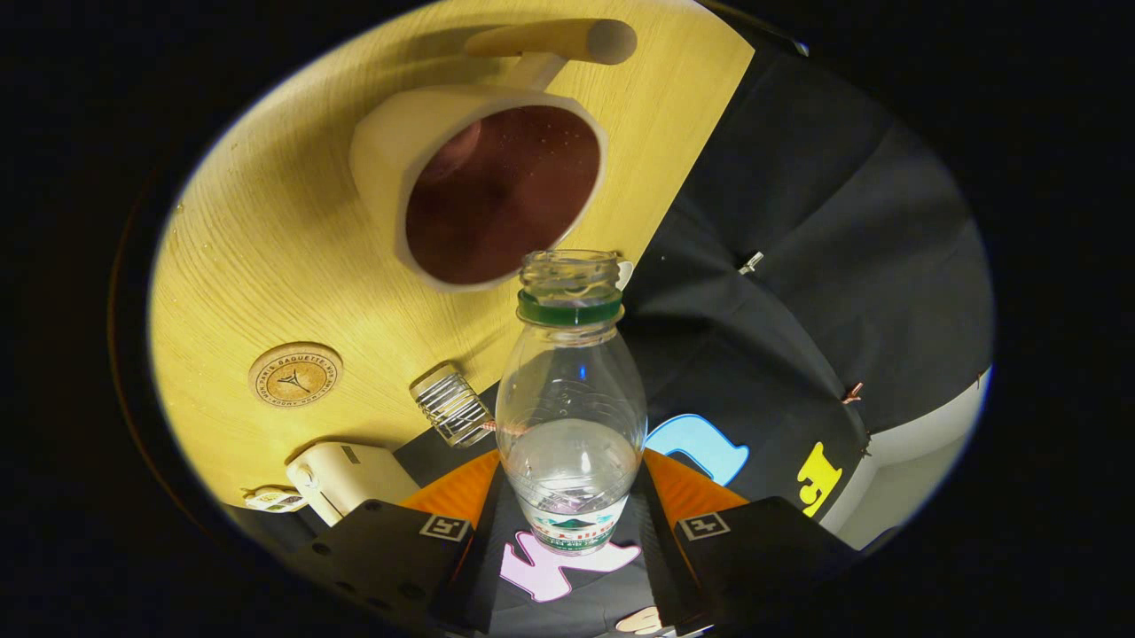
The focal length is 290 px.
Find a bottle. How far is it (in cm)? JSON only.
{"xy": [569, 395], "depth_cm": 9.2}
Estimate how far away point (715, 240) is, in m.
0.854
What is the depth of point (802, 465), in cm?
62.3
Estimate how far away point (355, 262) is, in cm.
14.7
